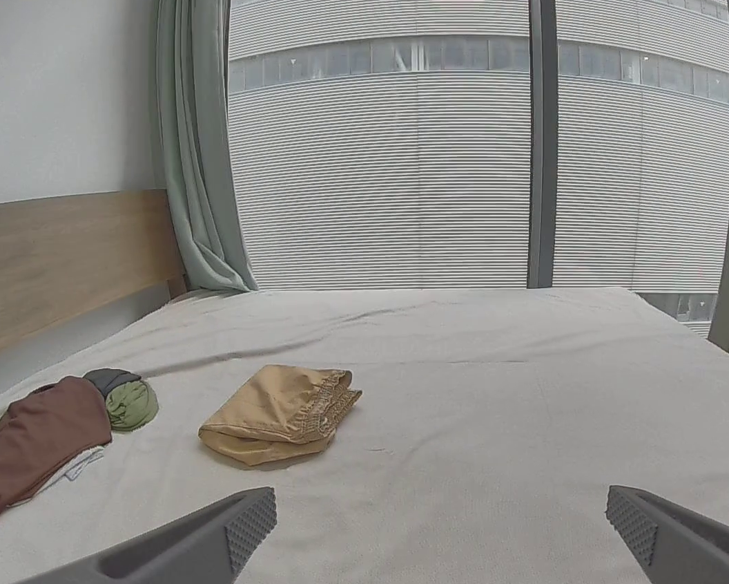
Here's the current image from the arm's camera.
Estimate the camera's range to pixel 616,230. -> 1260 mm
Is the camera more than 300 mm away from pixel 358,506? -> Yep
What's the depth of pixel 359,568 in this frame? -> 325 mm
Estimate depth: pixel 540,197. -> 1303 mm
